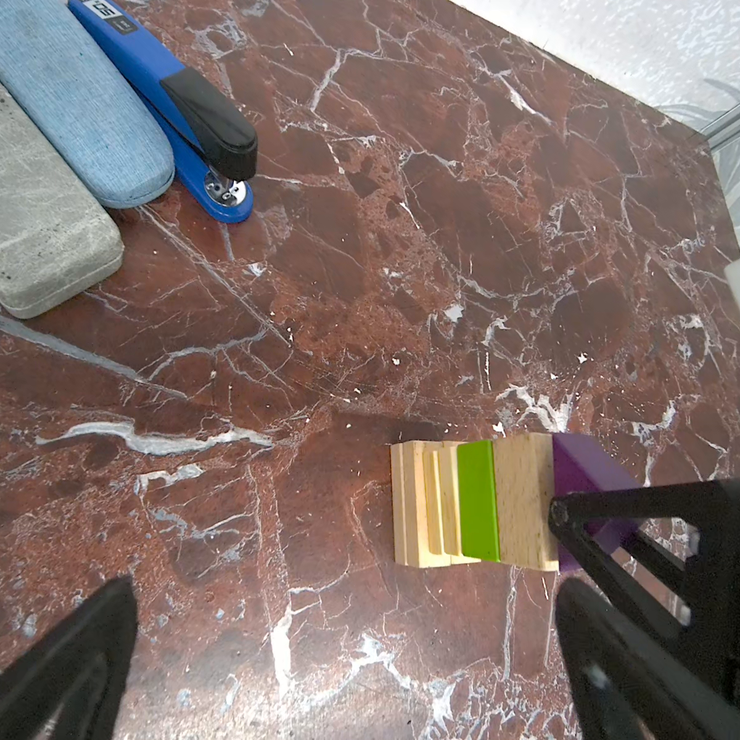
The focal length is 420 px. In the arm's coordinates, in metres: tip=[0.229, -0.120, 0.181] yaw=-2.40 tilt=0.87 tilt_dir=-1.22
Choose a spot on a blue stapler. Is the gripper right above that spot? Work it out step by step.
Blue stapler: pixel (210, 132)
Going straight down, the gripper lands at: (222, 552)
Offset right in the picture ~ -0.037 m
Offset up in the picture ~ 0.221 m
Picture right, in the arm's axes = (cos(yaw), sin(yaw)) = (cos(-2.40), sin(-2.40)) = (-0.737, -0.675)
Picture up, in the arm's axes = (-sin(yaw), cos(yaw)) = (0.675, -0.737)
Move = offset right * picture right + offset up * picture up = -0.037 * (-0.737, -0.675) + 0.221 * (0.675, -0.737) = (0.176, -0.138) m
New position = tip + move = (0.229, -0.120) + (0.176, -0.138) = (0.405, -0.258) m
Length of the move = sqrt(0.176**2 + (-0.138)**2) = 0.224 m
Lined up (within 0.02 m)? 0.224 >= 0.02, so no
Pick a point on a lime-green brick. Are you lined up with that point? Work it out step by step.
Lime-green brick: pixel (473, 456)
Going straight down, the gripper lands at: (222, 552)
Offset right in the picture ~ 0.127 m
Offset up in the picture ~ 0.050 m
Picture right, in the arm's axes = (cos(yaw), sin(yaw)) = (cos(-2.40), sin(-2.40)) = (-0.737, -0.675)
Picture up, in the arm's axes = (-sin(yaw), cos(yaw)) = (0.675, -0.737)
Move = offset right * picture right + offset up * picture up = 0.127 * (-0.737, -0.675) + 0.050 * (0.675, -0.737) = (-0.060, -0.123) m
New position = tip + move = (0.229, -0.120) + (-0.060, -0.123) = (0.169, -0.243) m
Length of the move = sqrt((-0.060)**2 + (-0.123)**2) = 0.137 m
Lined up (within 0.02 m)? 0.137 >= 0.02, so no
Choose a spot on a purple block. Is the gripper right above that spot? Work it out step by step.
Purple block: pixel (588, 471)
Going straight down, the gripper lands at: (222, 552)
Offset right in the picture ~ 0.143 m
Offset up in the picture ~ 0.037 m
Picture right, in the arm's axes = (cos(yaw), sin(yaw)) = (cos(-2.40), sin(-2.40)) = (-0.737, -0.675)
Picture up, in the arm's axes = (-sin(yaw), cos(yaw)) = (0.675, -0.737)
Move = offset right * picture right + offset up * picture up = 0.143 * (-0.737, -0.675) + 0.037 * (0.675, -0.737) = (-0.080, -0.124) m
New position = tip + move = (0.229, -0.120) + (-0.080, -0.124) = (0.149, -0.244) m
Length of the move = sqrt((-0.080)**2 + (-0.124)**2) = 0.148 m
Lined up (within 0.02 m)? 0.148 >= 0.02, so no
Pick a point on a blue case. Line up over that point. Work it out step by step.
Blue case: pixel (33, 44)
Going straight down, the gripper lands at: (222, 552)
Offset right in the picture ~ -0.134 m
Offset up in the picture ~ 0.257 m
Picture right, in the arm's axes = (cos(yaw), sin(yaw)) = (cos(-2.40), sin(-2.40)) = (-0.737, -0.675)
Picture up, in the arm's axes = (-sin(yaw), cos(yaw)) = (0.675, -0.737)
Move = offset right * picture right + offset up * picture up = -0.134 * (-0.737, -0.675) + 0.257 * (0.675, -0.737) = (0.272, -0.099) m
New position = tip + move = (0.229, -0.120) + (0.272, -0.099) = (0.501, -0.219) m
Length of the move = sqrt(0.272**2 + (-0.099)**2) = 0.289 m
Already lined up (within 0.02 m)? 0.289 >= 0.02, so no
